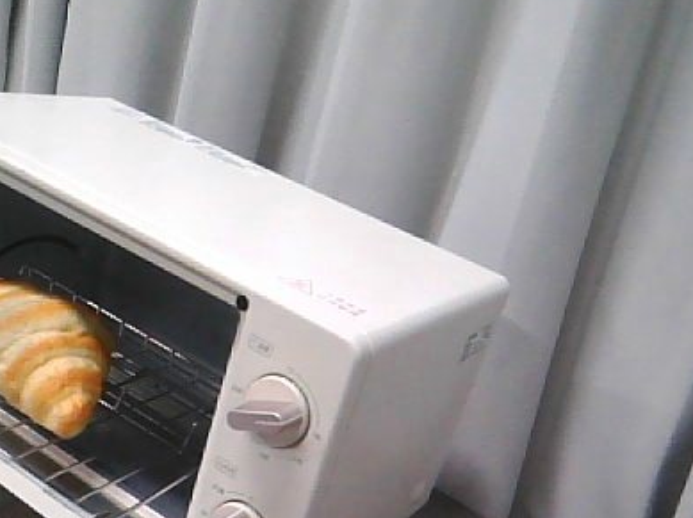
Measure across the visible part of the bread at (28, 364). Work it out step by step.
Actual size ≈ 6.7 cm
Edge pixels: (12, 403), (56, 298)
Apparent size = √((56 - 12)² + (403 - 298)²) = 114 px
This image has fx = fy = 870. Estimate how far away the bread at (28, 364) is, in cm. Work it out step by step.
Depth = focal length × actual size / apparent size = 870 × 6.7 / 114 = 51.1 cm
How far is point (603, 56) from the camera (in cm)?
58.7
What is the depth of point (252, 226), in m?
0.495
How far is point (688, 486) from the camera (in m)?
0.621
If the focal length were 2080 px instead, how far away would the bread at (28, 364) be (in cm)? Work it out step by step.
Depth = focal length × actual size / apparent size = 2080 × 6.7 / 114 = 122.2 cm
